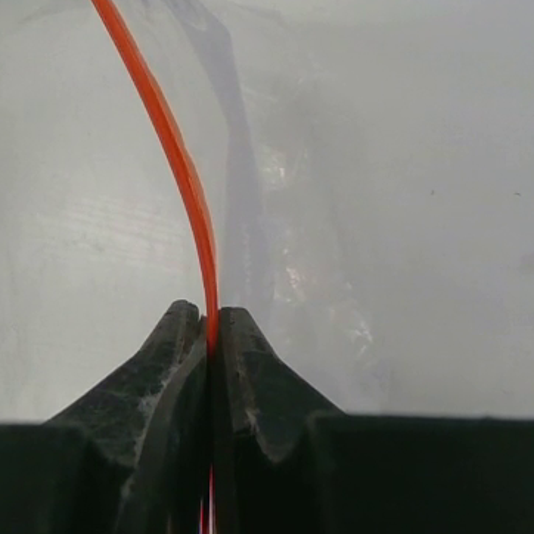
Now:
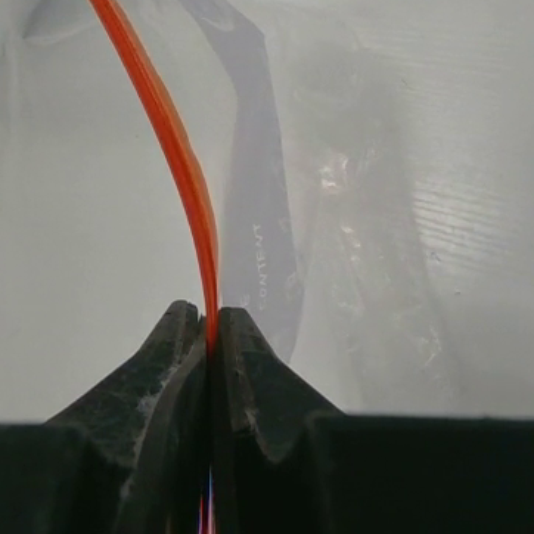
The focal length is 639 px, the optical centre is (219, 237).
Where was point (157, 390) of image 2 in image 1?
on the gripper
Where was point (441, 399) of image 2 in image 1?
hidden
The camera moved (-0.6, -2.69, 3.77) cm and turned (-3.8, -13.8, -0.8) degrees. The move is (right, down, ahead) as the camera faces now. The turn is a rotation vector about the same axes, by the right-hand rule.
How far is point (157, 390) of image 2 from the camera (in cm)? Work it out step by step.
Same point in image 1: it moves with the camera, so can't triangulate
Estimated depth ≈ 9.2 cm
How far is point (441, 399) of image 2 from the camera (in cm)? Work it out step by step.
Same point in image 1: hidden, so can't triangulate
Estimated depth ≈ 34.1 cm
